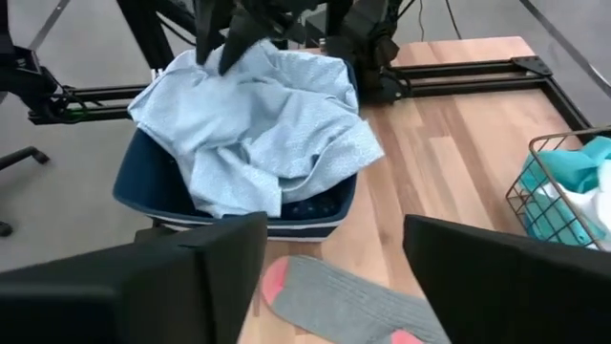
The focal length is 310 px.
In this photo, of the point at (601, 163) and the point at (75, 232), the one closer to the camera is the point at (601, 163).
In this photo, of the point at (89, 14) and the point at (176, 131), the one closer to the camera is the point at (176, 131).
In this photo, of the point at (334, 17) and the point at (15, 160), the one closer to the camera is the point at (334, 17).
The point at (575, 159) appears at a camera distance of 411 millimetres.
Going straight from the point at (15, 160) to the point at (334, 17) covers 1687 millimetres.
